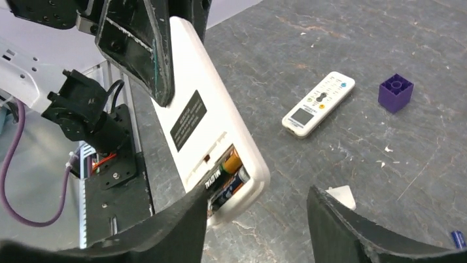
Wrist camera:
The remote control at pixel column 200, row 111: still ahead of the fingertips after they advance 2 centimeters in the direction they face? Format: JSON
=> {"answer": true}
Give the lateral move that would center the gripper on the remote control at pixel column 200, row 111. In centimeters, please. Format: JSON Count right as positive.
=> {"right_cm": -3.1}
